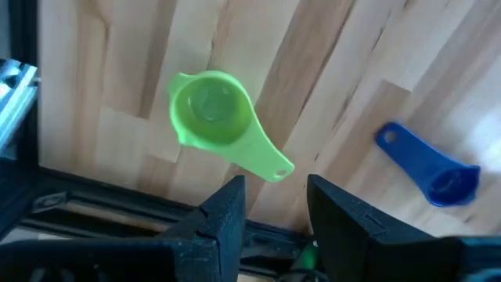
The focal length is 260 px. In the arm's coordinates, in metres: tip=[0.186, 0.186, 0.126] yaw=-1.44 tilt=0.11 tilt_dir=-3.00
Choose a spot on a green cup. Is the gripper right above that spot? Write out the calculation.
Green cup: pixel (211, 117)
Spot straight below the gripper: (266, 94)
Error right in the image ~ -0.050 m
Error up in the image ~ -0.020 m
Image right, in the arm's axes = (cos(yaw), sin(yaw)) = (cos(-1.44), sin(-1.44)) = (0.130, -0.991)
Image up, in the arm's axes = (-sin(yaw), cos(yaw)) = (0.991, 0.130)
Move = error right * image right + error up * image up = -0.050 * (0.130, -0.991) + (-0.020) * (0.991, 0.130) = (-0.026, 0.047) m
Target = tip + move = (0.186, 0.186) + (-0.026, 0.047) = (0.160, 0.233) m
Distance to move = sqrt((-0.026)**2 + 0.047**2) = 0.054 m
Lined up (within 0.02 m)? 0.054 >= 0.02, so no
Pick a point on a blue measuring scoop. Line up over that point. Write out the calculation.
Blue measuring scoop: pixel (434, 176)
Spot straight below the gripper: (266, 94)
Error right in the image ~ 0.172 m
Error up in the image ~ -0.081 m
Image right, in the arm's axes = (cos(yaw), sin(yaw)) = (cos(-1.44), sin(-1.44)) = (0.130, -0.991)
Image up, in the arm's axes = (-sin(yaw), cos(yaw)) = (0.991, 0.130)
Move = error right * image right + error up * image up = 0.172 * (0.130, -0.991) + (-0.081) * (0.991, 0.130) = (-0.058, -0.181) m
Target = tip + move = (0.186, 0.186) + (-0.058, -0.181) = (0.128, 0.005) m
Distance to move = sqrt((-0.058)**2 + (-0.181)**2) = 0.190 m
Lined up to begin with (within 0.02 m)? 0.190 >= 0.02, so no
